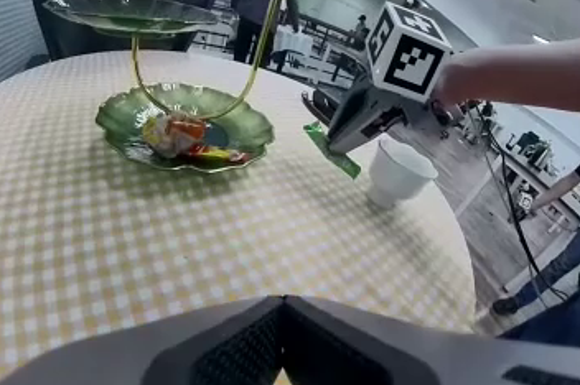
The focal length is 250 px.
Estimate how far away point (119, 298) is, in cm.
17.5
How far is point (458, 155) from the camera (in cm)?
367.3
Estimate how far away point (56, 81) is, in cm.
40.2
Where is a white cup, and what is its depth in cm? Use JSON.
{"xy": [397, 171], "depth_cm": 34.7}
